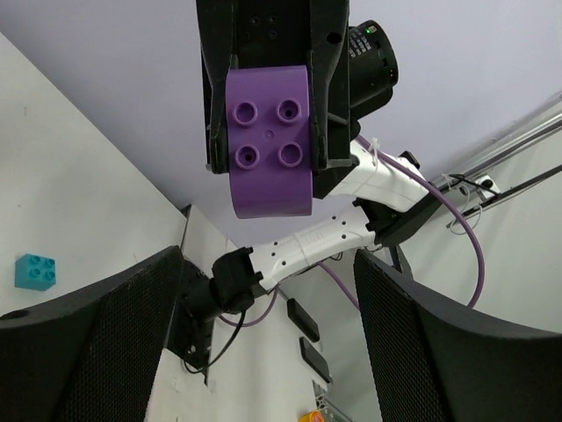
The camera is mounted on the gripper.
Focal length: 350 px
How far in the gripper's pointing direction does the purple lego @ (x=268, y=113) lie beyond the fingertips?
about 2.9 centimetres
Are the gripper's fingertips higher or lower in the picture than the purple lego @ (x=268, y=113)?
lower
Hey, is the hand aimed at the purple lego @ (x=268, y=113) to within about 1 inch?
no
